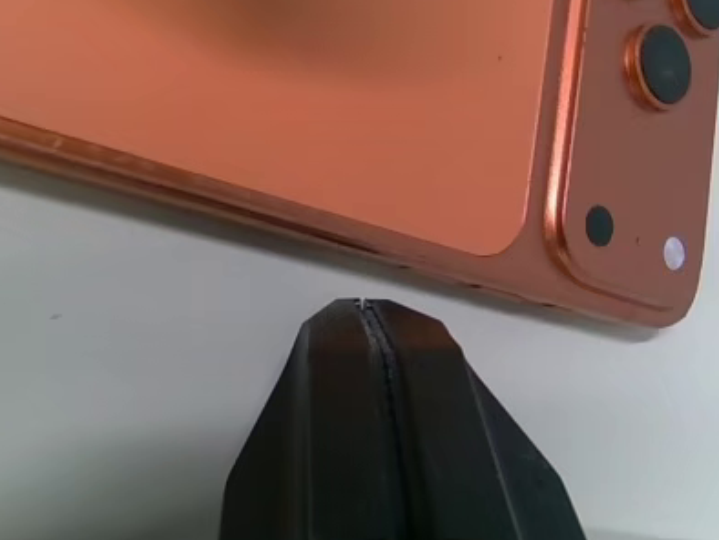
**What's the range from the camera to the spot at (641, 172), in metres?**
Close to 0.124 m.

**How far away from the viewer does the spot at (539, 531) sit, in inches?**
Estimated at 2.4 in.

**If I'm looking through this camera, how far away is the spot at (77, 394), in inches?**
The spot at (77, 394) sits about 3.4 in away.

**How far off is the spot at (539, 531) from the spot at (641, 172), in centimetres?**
Roughly 8.0 cm.

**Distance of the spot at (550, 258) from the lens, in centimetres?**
It's roughly 11.5 cm from the lens.

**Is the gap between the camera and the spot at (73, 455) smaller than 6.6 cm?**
no

